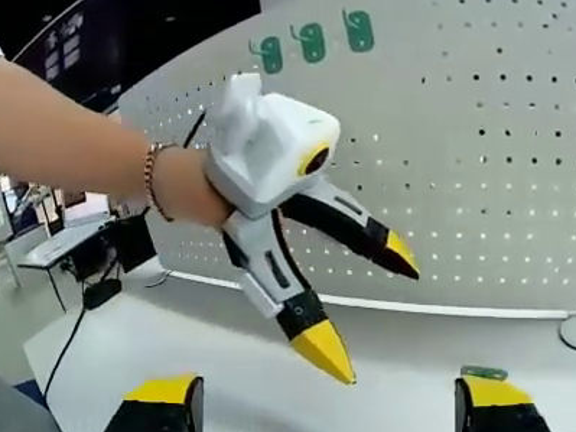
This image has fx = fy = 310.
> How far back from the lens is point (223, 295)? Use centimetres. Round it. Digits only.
47
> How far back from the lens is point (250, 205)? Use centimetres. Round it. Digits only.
19
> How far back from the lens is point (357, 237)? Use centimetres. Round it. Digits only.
25
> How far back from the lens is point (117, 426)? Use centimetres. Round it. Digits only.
6
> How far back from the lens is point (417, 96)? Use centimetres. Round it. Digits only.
25
